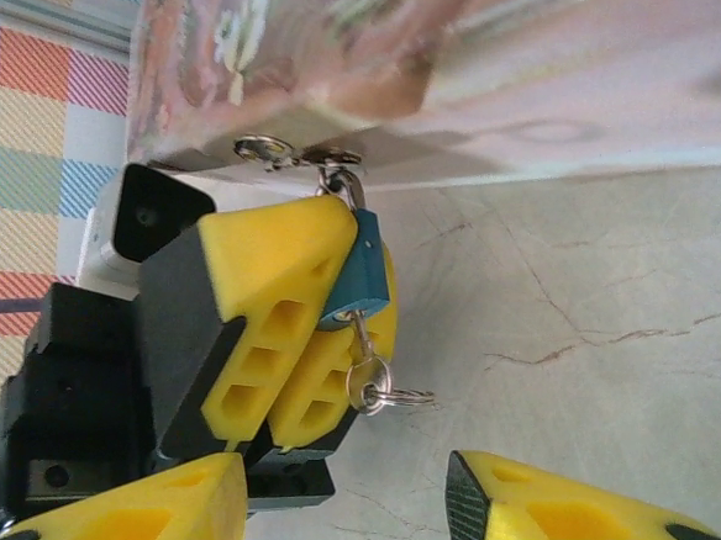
1. Quick check: the padlock at (359, 274) or the blurred pink box at (320, 58), which is closer to the claw? Format: JSON
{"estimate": "padlock"}
